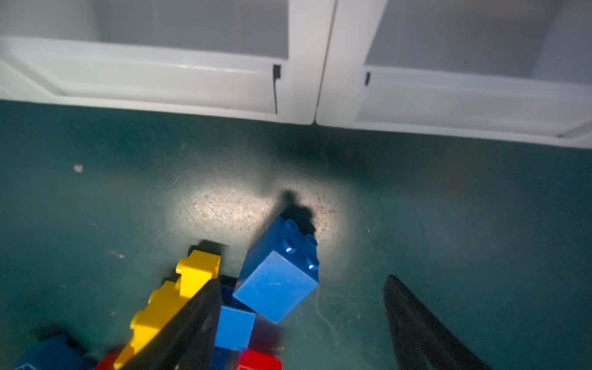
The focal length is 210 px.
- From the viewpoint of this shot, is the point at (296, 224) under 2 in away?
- Nope
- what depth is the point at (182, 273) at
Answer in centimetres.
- 13.3 cm
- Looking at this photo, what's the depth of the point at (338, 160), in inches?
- 4.9 in
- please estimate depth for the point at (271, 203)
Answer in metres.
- 0.135 m
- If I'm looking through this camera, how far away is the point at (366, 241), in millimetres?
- 142 mm
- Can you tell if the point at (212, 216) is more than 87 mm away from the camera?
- Yep
